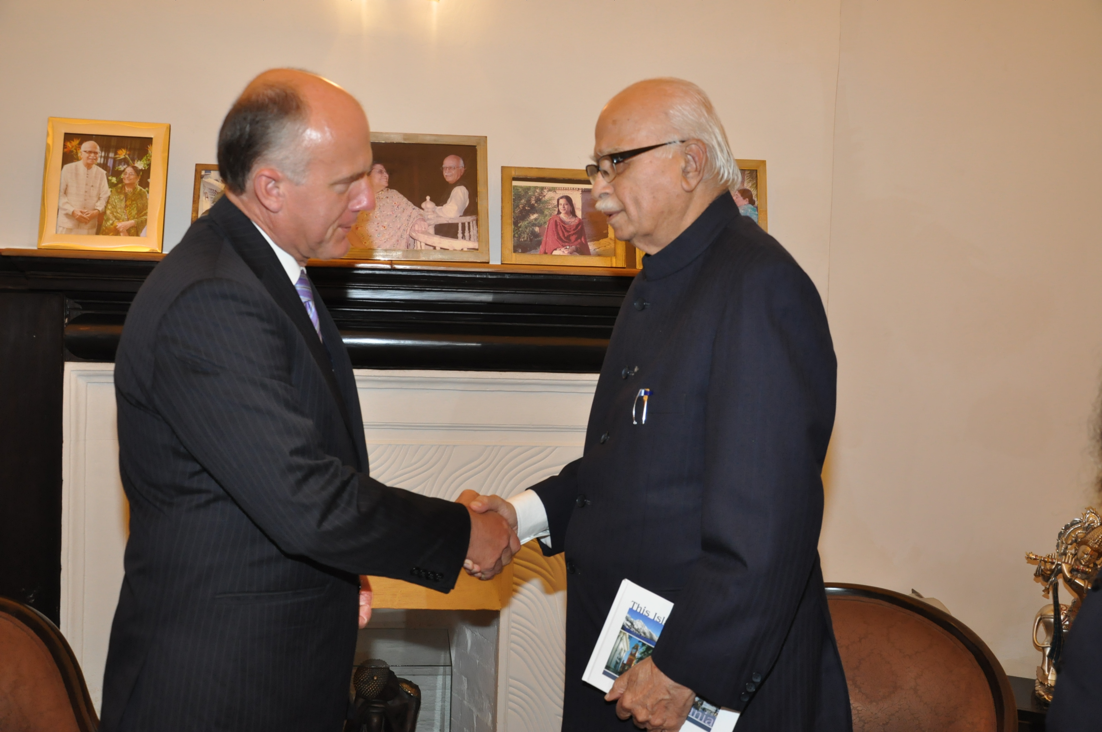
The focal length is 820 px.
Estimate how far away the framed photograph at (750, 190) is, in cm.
296.1
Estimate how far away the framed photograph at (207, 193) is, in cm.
272.1
